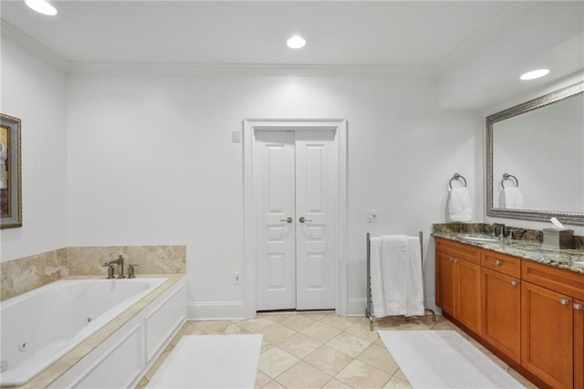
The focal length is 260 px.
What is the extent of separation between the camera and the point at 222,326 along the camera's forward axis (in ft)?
8.24

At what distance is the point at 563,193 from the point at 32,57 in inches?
177

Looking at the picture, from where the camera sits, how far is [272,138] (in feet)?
9.21

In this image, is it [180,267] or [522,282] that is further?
[180,267]

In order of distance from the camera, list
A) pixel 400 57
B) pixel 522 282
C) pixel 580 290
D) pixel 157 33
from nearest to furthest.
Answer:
pixel 580 290
pixel 522 282
pixel 157 33
pixel 400 57

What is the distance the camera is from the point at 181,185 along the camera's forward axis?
2.62 meters

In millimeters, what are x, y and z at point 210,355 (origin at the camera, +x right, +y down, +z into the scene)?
(-646, 1275, 2051)

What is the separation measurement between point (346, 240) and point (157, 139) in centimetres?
219

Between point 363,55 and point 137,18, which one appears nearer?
point 137,18

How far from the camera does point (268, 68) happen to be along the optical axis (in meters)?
2.62

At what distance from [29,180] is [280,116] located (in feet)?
7.40

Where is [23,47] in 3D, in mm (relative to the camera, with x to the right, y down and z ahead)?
(-2208, -1203, 2129)

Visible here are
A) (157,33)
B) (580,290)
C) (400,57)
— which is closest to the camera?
(580,290)

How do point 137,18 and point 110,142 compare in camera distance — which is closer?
point 137,18

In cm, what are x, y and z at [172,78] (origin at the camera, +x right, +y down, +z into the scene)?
(-120, -116, 261)

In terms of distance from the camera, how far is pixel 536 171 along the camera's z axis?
223 centimetres

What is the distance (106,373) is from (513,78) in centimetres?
342

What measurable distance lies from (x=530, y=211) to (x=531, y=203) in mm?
73

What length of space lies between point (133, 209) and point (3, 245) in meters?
0.90

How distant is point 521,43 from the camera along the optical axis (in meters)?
1.83

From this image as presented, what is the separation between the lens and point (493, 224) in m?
2.62

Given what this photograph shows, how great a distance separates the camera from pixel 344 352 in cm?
207

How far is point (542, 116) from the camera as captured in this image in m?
2.18
